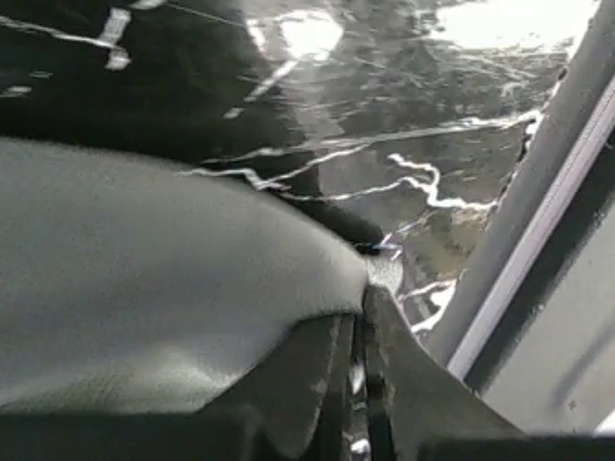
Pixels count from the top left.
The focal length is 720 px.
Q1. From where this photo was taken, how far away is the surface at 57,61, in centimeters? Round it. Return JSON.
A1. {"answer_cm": 10}

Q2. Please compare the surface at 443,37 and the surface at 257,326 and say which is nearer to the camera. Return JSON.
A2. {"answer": "surface at 443,37"}

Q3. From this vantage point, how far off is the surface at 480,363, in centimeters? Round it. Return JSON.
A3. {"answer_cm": 26}

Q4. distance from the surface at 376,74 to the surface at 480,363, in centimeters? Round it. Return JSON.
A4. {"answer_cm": 16}

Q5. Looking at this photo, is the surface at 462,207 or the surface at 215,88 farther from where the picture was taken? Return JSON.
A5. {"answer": "surface at 462,207"}

